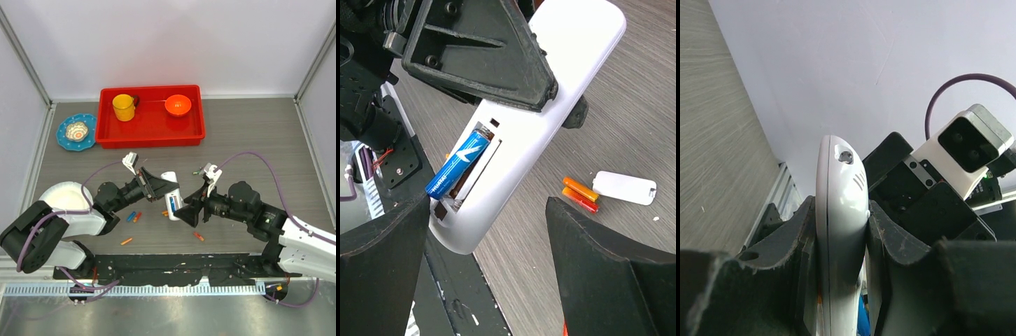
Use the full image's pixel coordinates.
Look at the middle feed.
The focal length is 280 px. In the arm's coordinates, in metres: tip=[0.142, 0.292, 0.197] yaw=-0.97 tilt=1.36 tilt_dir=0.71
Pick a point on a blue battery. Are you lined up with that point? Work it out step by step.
Blue battery: pixel (459, 165)
Where the gripper would land, going straight down: (487, 200)
Gap right in the picture ≈ -0.005 m
Gap up in the picture ≈ 0.013 m
Picture right, in the arm's axes = (cos(yaw), sin(yaw)) = (cos(-0.97), sin(-0.97)) = (0.565, -0.825)
Picture up, in the arm's axes = (-sin(yaw), cos(yaw)) = (0.825, 0.565)
Move = gap right × picture right + gap up × picture up = -0.005 × (0.565, -0.825) + 0.013 × (0.825, 0.565) = (0.008, 0.011) m
Goal = tip + move = (0.142, 0.292) + (0.008, 0.011) = (0.150, 0.303) m
Distance to move = √(0.008² + 0.011²) = 0.014 m
Lined up (within 0.02 m)? 0.014 < 0.02, so yes
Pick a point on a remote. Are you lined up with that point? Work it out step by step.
Remote: pixel (547, 119)
Where the gripper would land, going straight down: (487, 200)
Gap right in the picture ≈ 0.042 m
Gap up in the picture ≈ 0.023 m
Picture right, in the arm's axes = (cos(yaw), sin(yaw)) = (cos(-0.97), sin(-0.97)) = (0.565, -0.825)
Picture up, in the arm's axes = (-sin(yaw), cos(yaw)) = (0.825, 0.565)
Move = gap right × picture right + gap up × picture up = 0.042 × (0.565, -0.825) + 0.023 × (0.825, 0.565) = (0.043, -0.022) m
Goal = tip + move = (0.142, 0.292) + (0.043, -0.022) = (0.185, 0.270) m
Distance to move = √(0.043² + (-0.022)²) = 0.048 m
Lined up (within 0.02 m)? 0.048 ≥ 0.02, so no
